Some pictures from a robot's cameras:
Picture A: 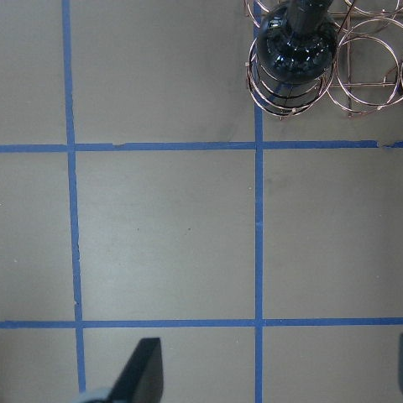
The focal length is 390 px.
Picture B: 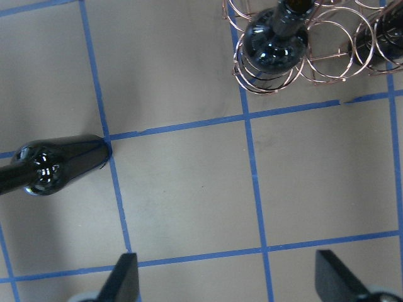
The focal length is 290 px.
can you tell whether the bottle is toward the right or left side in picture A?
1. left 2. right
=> 2. right
